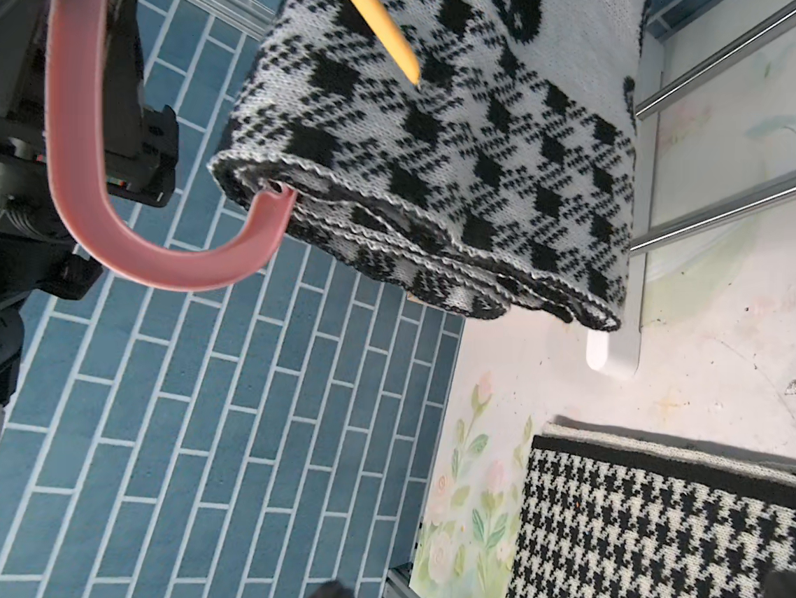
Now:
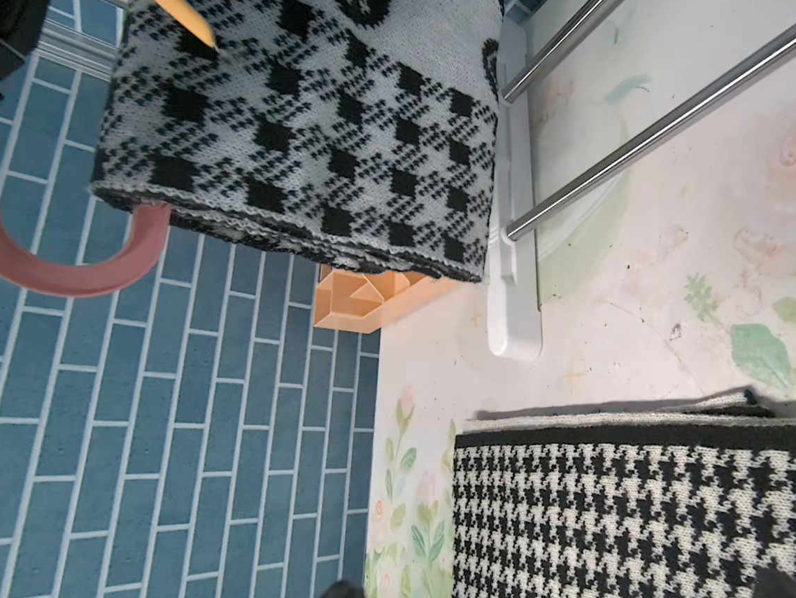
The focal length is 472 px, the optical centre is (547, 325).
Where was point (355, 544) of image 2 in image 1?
[411, 511]
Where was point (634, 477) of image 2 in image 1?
[726, 526]
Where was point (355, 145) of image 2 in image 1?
[501, 154]
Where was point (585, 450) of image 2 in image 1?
[675, 485]
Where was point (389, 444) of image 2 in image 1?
[461, 425]
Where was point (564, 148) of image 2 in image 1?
[692, 174]
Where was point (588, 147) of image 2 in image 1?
[720, 178]
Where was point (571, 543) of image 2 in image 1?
[645, 572]
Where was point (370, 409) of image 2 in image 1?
[444, 386]
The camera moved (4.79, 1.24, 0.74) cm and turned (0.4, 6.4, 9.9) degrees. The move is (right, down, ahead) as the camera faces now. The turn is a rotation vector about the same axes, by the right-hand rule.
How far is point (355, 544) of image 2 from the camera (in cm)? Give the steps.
In image 1: (411, 511)
Lens distortion: small, but non-square pixels can throw off triangulation
Estimated depth ≈ 78.0 cm
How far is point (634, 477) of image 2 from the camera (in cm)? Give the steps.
In image 1: (726, 526)
Lens distortion: small, but non-square pixels can throw off triangulation
Estimated depth ≈ 34.0 cm
